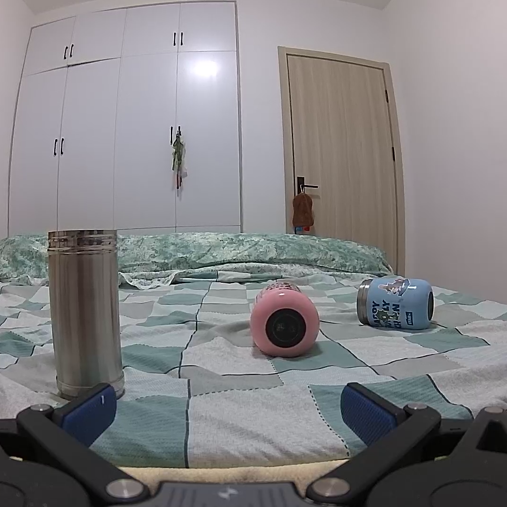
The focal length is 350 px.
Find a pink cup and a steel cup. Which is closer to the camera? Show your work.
Pink cup: at (284, 320), depth: about 39.3 cm
Steel cup: at (85, 312), depth: about 27.0 cm
Depths: 27.0 < 39.3
Closer: steel cup
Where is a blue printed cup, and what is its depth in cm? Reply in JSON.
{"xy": [395, 303], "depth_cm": 49.6}
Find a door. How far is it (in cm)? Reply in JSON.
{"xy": [340, 164], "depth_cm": 229.4}
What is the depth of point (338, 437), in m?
0.210
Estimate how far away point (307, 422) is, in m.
0.234
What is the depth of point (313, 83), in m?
2.201
